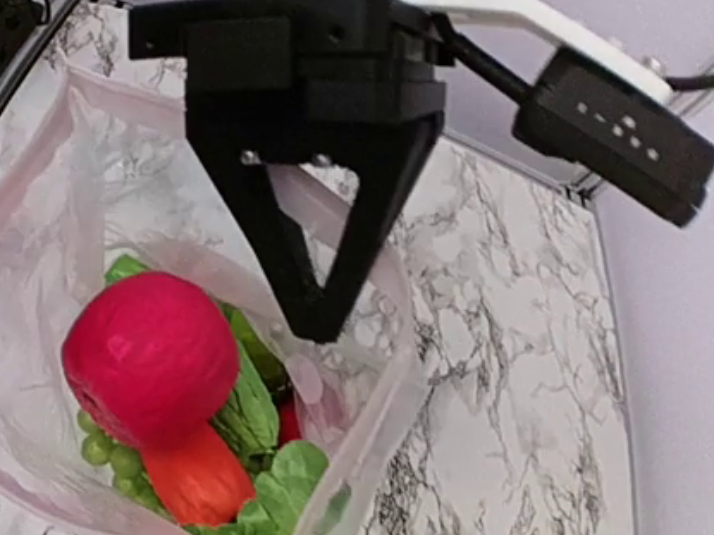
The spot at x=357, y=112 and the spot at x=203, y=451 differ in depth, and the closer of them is the spot at x=357, y=112.
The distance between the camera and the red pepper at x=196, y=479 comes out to 0.236m.
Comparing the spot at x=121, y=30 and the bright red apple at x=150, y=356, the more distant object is the spot at x=121, y=30.
